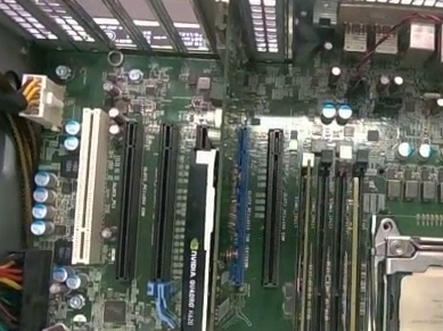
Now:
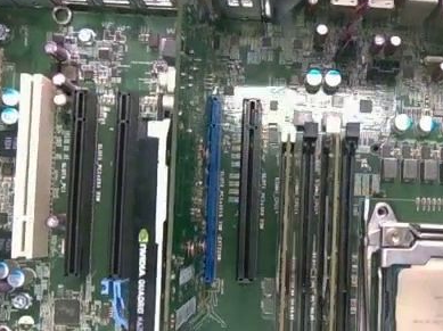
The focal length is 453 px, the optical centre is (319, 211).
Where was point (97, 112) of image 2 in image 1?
[143, 139]
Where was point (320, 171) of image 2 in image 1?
[334, 191]
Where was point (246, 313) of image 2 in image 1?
[269, 313]
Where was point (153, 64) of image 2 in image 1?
[191, 99]
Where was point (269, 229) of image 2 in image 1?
[289, 240]
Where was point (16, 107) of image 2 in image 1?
[77, 136]
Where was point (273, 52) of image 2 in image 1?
[294, 89]
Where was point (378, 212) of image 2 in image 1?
[384, 226]
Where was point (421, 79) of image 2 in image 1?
[421, 112]
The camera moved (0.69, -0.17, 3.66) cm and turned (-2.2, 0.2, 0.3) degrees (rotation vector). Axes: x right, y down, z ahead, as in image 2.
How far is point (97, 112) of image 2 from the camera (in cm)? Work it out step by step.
Match in image 1: (143, 139)
Lens distortion: small
Without the rotation = (143, 139) rotated by (2.2, -0.2, -0.3) degrees = (140, 122)
Disparity in x = 140 - 97 = 43 px
Pixels from centre = 140 - 319 = -179 px
Depth = (focal length · move right - pixels from centre · move ahead) / disparity = (453 · 0.69 - (-179) · 3.66) / 43 = (312.57 - (-655.14)) / 43 = 967.71 / 43 = 22.5 cm
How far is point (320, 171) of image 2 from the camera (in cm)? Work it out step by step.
Match in image 1: (334, 191)
Lens distortion: small
Without the rotation = (334, 191) rotated by (2.2, -0.2, -0.3) degrees = (332, 173)
Disparity in x = 332 - 320 = 12 px
Pixels from centre = 332 - 319 = 13 px
Depth = (focal length · move right - pixels from centre · move ahead) / disparity = (453 · 0.69 - 13 · 3.66) / 12 = (312.57 - 47.58) / 12 = 264.99 / 12 = 22.1 cm
